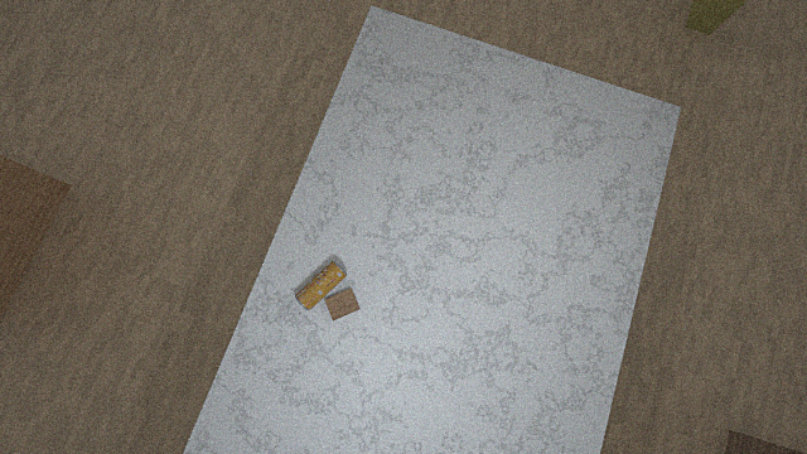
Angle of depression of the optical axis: 78°
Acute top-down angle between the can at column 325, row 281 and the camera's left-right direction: 44°
